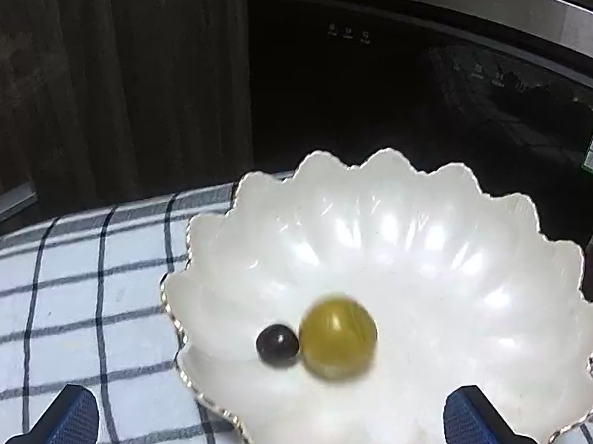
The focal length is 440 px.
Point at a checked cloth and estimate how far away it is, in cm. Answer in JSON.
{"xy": [23, 323], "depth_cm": 31.9}
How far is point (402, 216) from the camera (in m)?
0.362
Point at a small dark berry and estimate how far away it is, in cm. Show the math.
Position in the image: (277, 344)
Edges: (277, 323), (277, 367)
Apparent span = 367 - 323 = 44 px
Physical span: about 2.9 cm
Distance = focal length * physical span / apparent span = 440 * 2.9 / 44 = 29.0 cm
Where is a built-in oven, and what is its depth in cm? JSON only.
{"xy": [420, 79], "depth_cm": 50.7}
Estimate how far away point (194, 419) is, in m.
0.267
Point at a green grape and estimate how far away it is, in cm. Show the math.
Position in the image: (338, 338)
Edges: (338, 295), (338, 382)
Apparent span = 382 - 295 = 87 px
Physical span: about 5.6 cm
Distance = focal length * physical span / apparent span = 440 * 5.6 / 87 = 28.3 cm
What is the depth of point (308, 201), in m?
0.357
